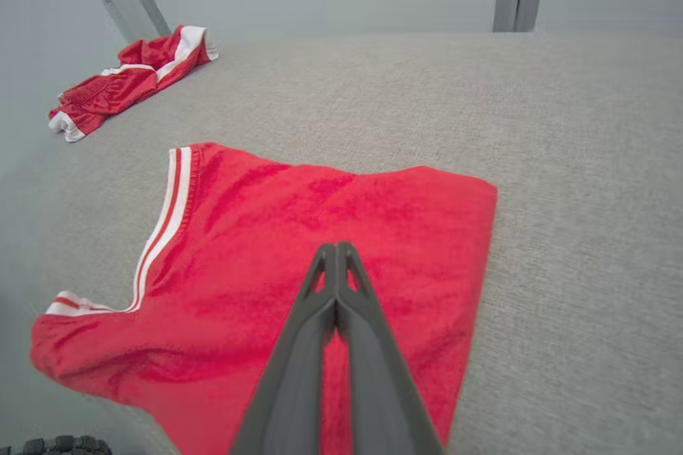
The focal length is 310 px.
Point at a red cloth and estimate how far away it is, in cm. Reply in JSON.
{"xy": [157, 60], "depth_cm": 46.0}
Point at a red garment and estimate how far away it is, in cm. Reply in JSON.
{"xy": [168, 356], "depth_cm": 16.0}
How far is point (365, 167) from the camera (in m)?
0.23
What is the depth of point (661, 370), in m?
0.12
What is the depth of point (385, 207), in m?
0.18
